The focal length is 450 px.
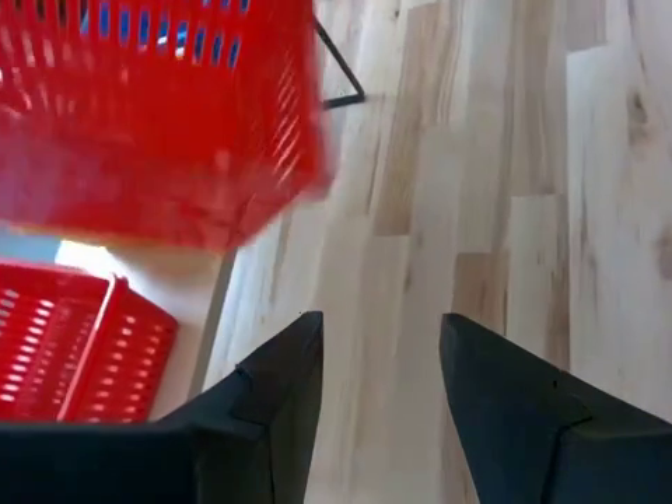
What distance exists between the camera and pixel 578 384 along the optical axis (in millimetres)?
68

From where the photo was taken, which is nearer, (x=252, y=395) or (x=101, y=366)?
(x=252, y=395)

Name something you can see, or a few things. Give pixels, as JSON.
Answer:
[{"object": "held basket", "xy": [108, 126]}]

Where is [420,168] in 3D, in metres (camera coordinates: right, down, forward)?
(0.082, -0.081, 0.439)

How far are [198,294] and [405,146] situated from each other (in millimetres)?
261

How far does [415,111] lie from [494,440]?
0.43 meters

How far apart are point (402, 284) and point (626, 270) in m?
0.17

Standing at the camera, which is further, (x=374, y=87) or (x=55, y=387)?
(x=374, y=87)

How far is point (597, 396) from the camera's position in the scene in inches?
2.55

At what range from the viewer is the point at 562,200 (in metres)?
0.36

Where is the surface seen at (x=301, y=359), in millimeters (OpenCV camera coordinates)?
(-6, 18, 78)

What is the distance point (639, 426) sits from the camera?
5.7cm

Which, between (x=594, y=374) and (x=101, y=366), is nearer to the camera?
(x=101, y=366)

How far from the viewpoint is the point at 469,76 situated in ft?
1.49

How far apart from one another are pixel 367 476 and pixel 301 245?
227 mm

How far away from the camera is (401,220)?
1.404ft

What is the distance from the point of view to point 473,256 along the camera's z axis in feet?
1.25

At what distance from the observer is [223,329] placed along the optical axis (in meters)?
0.48
